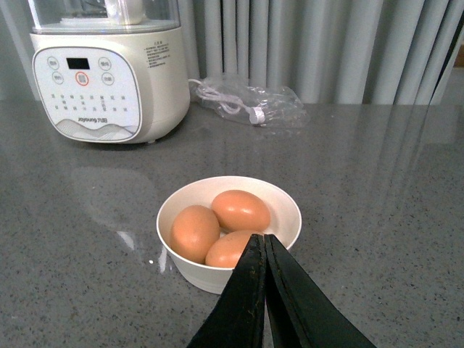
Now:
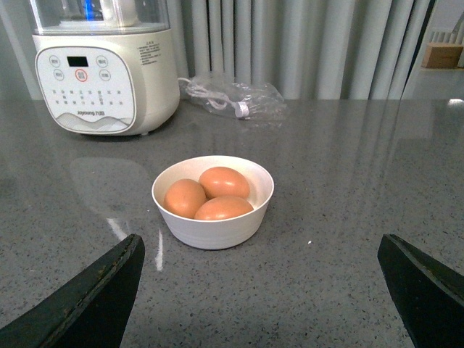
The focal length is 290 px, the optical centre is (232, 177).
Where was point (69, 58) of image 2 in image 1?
[68, 59]
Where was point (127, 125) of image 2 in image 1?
[132, 134]
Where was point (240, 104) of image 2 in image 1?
[255, 109]
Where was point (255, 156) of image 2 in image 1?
[273, 171]
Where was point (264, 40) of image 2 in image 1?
[281, 39]
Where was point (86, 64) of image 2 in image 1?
[87, 67]
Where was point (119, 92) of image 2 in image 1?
[123, 97]
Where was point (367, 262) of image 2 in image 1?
[415, 318]
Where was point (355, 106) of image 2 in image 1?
[380, 112]
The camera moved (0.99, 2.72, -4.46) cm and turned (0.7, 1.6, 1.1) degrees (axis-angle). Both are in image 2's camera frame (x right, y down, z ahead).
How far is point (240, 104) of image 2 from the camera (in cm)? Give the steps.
Same point in image 1: (255, 109)
Lens distortion: small
Without the rotation = (255, 109) rotated by (-0.7, -1.6, -1.1) degrees = (246, 112)
Shift in y = 112 − 104 = 8 px, too small to triangulate
Depth by eye ≈ 58.0 cm
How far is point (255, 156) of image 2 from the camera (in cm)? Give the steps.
Same point in image 1: (273, 171)
Lens distortion: small
Without the rotation = (273, 171) rotated by (-0.7, -1.6, -1.1) degrees = (265, 174)
Shift in y = 174 − 156 = 18 px
Pixels from centre = 174 − 177 = -3 px
Depth = (focal length × move down − pixels from centre × move ahead) / shift = (290 × 2.72 − (-3) × (-4.46)) / 18 = (788.8 − 13.38) / 18 = 775.42 / 18 = 43.1 cm
